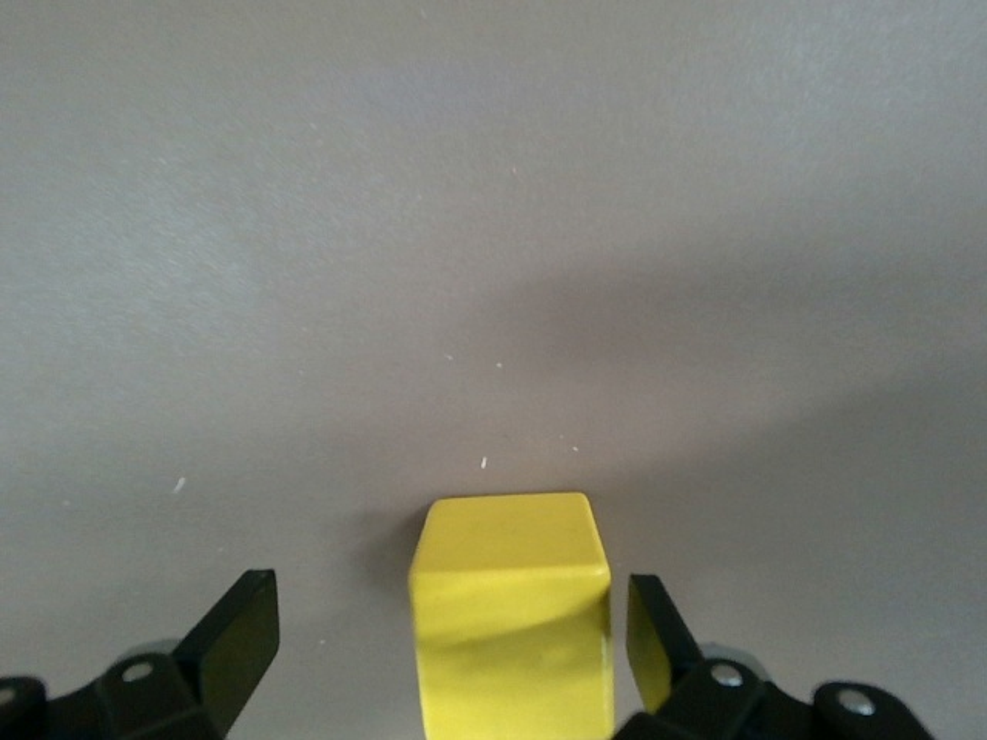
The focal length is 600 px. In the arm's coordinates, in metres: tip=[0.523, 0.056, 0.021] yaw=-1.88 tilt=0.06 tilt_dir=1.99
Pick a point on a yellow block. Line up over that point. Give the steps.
Yellow block: pixel (509, 617)
Going straight down, the gripper lands at: (458, 589)
Offset right in the image ≈ 0.015 m
Offset up in the image ≈ 0.003 m
Image right, in the arm's axes = (cos(yaw), sin(yaw)) = (cos(-1.88), sin(-1.88)) = (-0.304, -0.953)
Image up, in the arm's axes = (-sin(yaw), cos(yaw)) = (0.953, -0.304)
Move = offset right × image right + offset up × image up = 0.015 × (-0.304, -0.953) + 0.003 × (0.953, -0.304) = (-0.002, -0.015) m
Target = tip + move = (0.523, 0.056) + (-0.002, -0.015) = (0.521, 0.041) m
Distance to move = √((-0.002)² + (-0.015)²) = 0.015 m
Lined up to begin with (within 0.02 m)? 0.015 < 0.02, so yes
